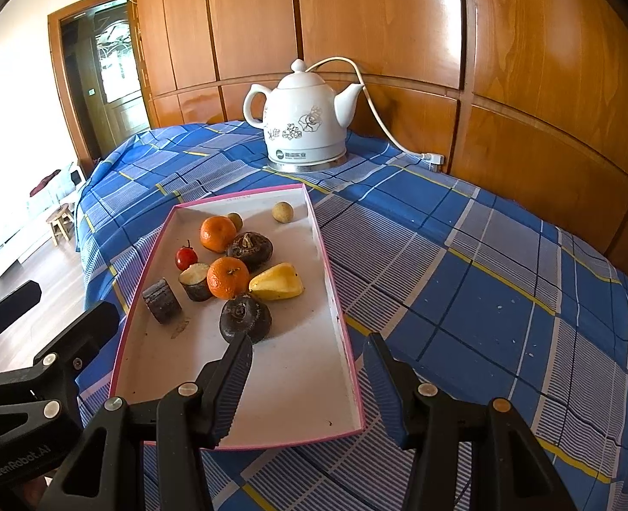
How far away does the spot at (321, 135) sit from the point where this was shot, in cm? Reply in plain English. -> Looking through the camera, the spot at (321, 135) is about 40.0 cm away.
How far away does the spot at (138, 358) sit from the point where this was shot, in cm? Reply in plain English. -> Looking through the camera, the spot at (138, 358) is about 18.8 cm away.
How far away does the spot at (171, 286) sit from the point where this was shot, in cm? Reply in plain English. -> Looking through the camera, the spot at (171, 286) is about 25.5 cm away.
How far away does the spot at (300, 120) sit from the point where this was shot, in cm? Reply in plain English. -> Looking through the camera, the spot at (300, 120) is about 38.1 cm away.
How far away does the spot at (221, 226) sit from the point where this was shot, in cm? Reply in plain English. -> Looking through the camera, the spot at (221, 226) is about 27.4 cm away.
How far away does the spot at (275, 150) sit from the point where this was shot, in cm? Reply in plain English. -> Looking through the camera, the spot at (275, 150) is about 43.4 cm away.
